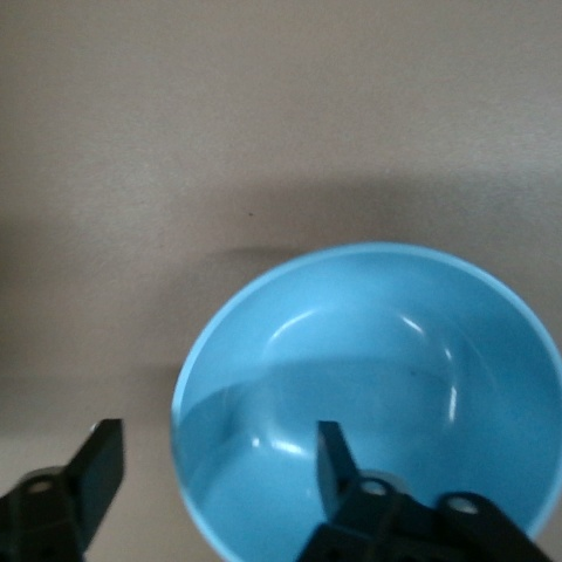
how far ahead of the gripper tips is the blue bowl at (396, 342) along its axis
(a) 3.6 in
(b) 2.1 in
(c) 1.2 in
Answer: c
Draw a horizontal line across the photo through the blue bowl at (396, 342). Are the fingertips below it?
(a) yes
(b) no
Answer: a
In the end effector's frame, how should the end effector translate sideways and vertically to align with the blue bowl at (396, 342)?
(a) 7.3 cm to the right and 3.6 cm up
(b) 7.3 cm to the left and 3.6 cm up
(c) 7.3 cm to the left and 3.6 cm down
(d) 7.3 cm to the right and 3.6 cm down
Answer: a
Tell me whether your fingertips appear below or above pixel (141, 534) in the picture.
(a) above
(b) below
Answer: a
